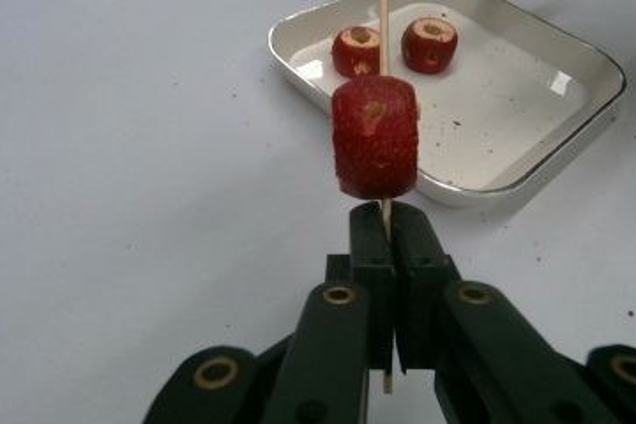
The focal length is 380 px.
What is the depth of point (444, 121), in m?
0.192
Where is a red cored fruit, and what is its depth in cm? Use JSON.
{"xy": [373, 101], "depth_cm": 7.4}
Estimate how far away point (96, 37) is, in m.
0.216
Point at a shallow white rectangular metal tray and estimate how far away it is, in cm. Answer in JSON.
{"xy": [522, 98], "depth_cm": 20.8}
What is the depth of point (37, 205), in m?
0.150
